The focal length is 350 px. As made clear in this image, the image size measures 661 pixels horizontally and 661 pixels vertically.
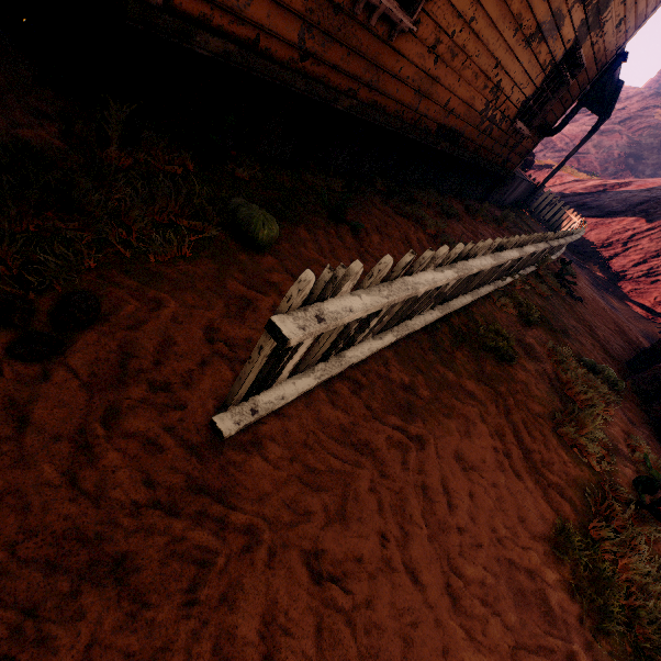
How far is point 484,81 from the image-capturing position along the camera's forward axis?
18.6ft

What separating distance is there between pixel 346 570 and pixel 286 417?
0.83 m

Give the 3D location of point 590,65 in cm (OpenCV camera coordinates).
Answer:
(563, -573, 764)

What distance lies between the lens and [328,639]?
4.66 ft

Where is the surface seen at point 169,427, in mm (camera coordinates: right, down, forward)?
(-777, 473, 1706)

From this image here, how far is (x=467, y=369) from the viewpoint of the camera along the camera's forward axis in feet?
11.1

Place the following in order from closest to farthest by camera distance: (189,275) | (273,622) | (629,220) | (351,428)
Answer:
(273,622)
(351,428)
(189,275)
(629,220)

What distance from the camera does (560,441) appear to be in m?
3.38

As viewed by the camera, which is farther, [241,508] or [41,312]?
[41,312]

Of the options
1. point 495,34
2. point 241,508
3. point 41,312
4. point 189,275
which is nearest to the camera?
point 241,508

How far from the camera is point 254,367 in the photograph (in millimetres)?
1504

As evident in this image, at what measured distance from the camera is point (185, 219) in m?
2.78

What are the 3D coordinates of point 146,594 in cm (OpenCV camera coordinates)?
(-67, 96, 127)

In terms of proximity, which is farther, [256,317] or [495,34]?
[495,34]

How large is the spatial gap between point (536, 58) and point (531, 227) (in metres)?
6.61

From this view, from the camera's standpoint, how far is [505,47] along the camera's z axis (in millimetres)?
5332

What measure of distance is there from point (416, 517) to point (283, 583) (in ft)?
2.87

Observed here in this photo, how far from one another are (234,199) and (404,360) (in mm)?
2005

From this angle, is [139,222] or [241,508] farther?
[139,222]

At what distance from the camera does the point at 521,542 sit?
2.30m

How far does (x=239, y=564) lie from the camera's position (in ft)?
4.81

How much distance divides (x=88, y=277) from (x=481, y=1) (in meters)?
5.39

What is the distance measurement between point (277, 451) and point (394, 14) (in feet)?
14.3
